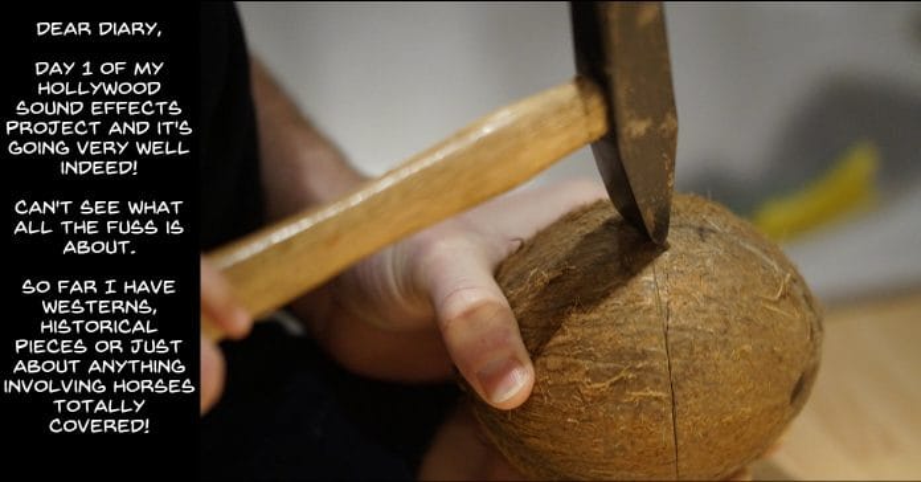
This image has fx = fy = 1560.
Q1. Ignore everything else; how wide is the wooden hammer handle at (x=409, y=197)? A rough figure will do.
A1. approximately 24 millimeters

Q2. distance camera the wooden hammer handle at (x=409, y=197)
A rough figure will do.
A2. approximately 580 millimeters

